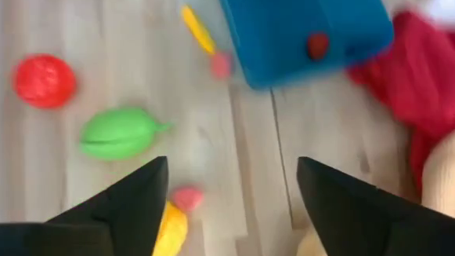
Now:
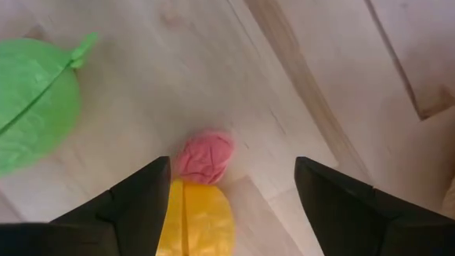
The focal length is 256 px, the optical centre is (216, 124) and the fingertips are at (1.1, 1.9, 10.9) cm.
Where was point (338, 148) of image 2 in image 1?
[250, 225]
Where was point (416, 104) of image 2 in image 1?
[292, 219]
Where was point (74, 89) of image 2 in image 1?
[150, 140]
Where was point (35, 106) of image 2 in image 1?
[137, 139]
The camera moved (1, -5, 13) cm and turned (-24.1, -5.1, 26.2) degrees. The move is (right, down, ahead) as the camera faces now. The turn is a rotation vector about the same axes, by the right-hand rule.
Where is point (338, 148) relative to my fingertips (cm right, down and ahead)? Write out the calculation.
Match in image 1: (250, 225)
Lens distortion: small
Without the rotation = (250, 225) rotated by (24.1, 5.1, -26.2) degrees = (287, 88)
Shift in y = 88 − 148 = -60 px
Pixels from centre = 88 − 124 = -36 px
Depth = (focal length × move down − pixels from centre × move ahead) / shift = (256 × (-5) − (-36) × 13) / (-60) = (-1280 − (-468)) / (-60) = -812 / (-60) = 13.5 cm
Right of the camera = (x − centre x) × depth / focal length = (338 − 216) × 13.5 / 256 = 6.4 cm
Down from the camera = (y − centre y) × depth / focal length = (148 − 124) × 13.5 / 256 = 1.3 cm
From the fingertips = (right, down, depth) − fingertips = (6.4, 1.3, 13.5) − (1.1, 1.9, 10.9) = (5.3, -0.6, 2.6) cm
If I closed now, would that point be between the fingertips? no
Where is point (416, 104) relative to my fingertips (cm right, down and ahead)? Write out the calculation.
Match in image 1: (292, 219)
Lens distortion: small
Without the rotation = (292, 219) rotated by (24.1, 5.1, -26.2) degrees = (324, 64)
Shift in x = 324 − 416 = -92 px
Pixels from centre = 324 − 216 = 108 px
Depth = (focal length × move right − pixels from centre × move ahead) / shift = (256 × 1 − 108 × 13) / (-92) = (256 − 1404) / (-92) = -1148 / (-92) = 12.5 cm
Right of the camera = (x − centre x) × depth / focal length = (416 − 216) × 12.5 / 256 = 9.8 cm
Down from the camera = (y − centre y) × depth / focal length = (104 − 124) × 12.5 / 256 = -1.0 cm
From the fingertips = (right, down, depth) − fingertips = (9.8, -1.0, 12.5) − (1.1, 1.9, 10.9) = (8.7, -2.9, 1.6) cm
If I closed now, would that point be between the fingertips? no
